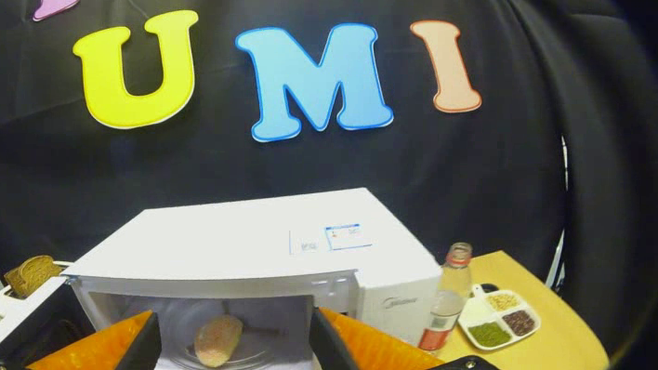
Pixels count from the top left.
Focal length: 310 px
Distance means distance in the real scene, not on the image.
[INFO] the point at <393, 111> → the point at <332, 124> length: 0.16 m.
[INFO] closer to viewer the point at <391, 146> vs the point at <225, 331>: The point at <225, 331>.
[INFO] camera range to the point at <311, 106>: 0.67 m.
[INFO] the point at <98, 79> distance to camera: 0.51 m.
